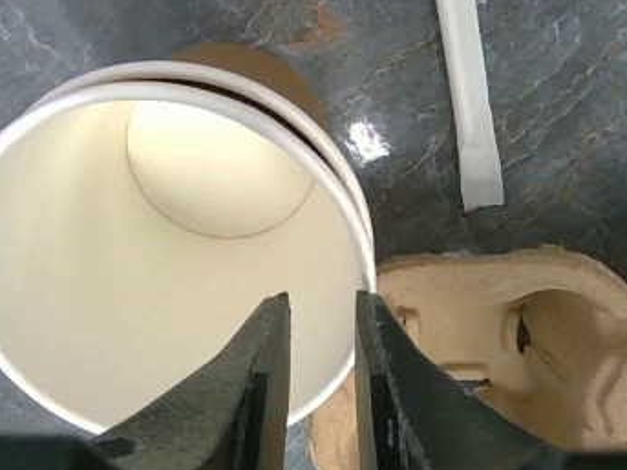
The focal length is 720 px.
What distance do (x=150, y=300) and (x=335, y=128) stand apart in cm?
8.5

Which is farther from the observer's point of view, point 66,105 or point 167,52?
point 167,52

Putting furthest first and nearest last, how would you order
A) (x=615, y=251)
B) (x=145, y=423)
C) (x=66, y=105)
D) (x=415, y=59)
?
1. (x=615, y=251)
2. (x=415, y=59)
3. (x=66, y=105)
4. (x=145, y=423)

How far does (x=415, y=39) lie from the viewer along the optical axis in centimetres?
22.8

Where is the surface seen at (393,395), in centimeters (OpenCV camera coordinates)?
(1.0, 2.0, 9.1)

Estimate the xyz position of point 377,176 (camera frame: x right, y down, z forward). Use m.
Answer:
(0.022, -0.021, 0.250)

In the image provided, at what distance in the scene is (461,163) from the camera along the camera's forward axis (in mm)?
242

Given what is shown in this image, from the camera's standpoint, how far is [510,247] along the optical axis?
10.18 inches

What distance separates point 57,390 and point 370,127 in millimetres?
130

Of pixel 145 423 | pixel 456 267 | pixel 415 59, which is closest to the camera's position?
pixel 145 423

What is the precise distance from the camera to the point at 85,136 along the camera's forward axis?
190 millimetres

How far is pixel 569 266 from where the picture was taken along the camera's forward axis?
0.675ft

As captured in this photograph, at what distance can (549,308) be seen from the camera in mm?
244

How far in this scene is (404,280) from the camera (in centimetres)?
21.3

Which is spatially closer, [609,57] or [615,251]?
[609,57]

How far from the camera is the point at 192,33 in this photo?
23.4cm

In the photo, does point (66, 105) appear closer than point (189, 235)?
Yes

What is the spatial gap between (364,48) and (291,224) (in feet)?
0.205

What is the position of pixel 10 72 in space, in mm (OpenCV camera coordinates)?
(-103, -55, 244)

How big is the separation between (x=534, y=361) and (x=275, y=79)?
138 mm

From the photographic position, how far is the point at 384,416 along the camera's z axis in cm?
8.8

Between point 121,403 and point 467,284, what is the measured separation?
0.101m
